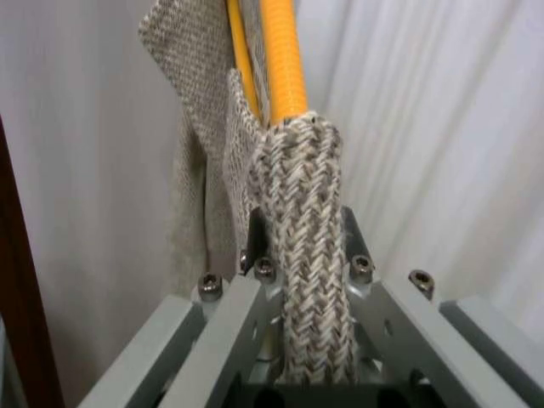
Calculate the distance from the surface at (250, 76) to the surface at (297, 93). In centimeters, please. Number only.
4.5
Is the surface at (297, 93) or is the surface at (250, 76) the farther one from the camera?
surface at (250, 76)
